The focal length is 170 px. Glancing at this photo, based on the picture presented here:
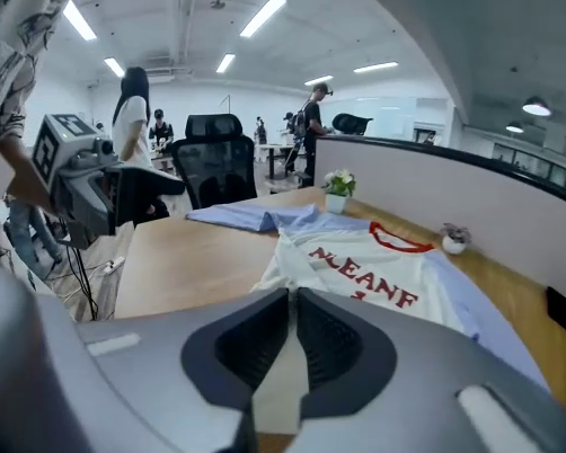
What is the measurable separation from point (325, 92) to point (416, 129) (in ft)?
11.742

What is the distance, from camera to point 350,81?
4.215 m

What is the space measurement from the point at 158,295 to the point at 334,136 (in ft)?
2.684

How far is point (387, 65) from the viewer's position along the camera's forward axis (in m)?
2.568

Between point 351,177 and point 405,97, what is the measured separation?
5289 millimetres

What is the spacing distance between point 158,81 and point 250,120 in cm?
310.1

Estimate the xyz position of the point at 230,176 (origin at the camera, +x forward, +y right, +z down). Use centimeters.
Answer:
(104.0, -33.9, -31.5)

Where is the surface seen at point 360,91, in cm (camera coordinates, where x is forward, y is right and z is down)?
(415.2, 245.2, -428.9)

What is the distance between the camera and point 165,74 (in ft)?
10.217

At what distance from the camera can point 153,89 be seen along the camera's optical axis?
10.735 feet

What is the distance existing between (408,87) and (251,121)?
4.854m

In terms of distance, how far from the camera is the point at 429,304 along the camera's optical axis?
0.776ft

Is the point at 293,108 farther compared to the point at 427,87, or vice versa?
the point at 293,108

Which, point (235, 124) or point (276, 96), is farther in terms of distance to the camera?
point (276, 96)

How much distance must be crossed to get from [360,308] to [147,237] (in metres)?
0.559

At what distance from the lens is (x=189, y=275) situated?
32.5 cm

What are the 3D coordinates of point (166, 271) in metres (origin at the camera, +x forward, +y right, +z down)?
(0.330, -0.250, 0.100)

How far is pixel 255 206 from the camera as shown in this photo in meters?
0.613

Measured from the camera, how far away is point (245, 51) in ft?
10.796

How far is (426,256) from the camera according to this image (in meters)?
0.341

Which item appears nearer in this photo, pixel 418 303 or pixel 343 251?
pixel 418 303

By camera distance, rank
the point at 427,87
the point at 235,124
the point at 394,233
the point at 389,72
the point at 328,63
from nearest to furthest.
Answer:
the point at 394,233 < the point at 235,124 < the point at 427,87 < the point at 389,72 < the point at 328,63

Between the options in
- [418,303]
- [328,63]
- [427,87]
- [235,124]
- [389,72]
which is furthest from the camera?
[328,63]
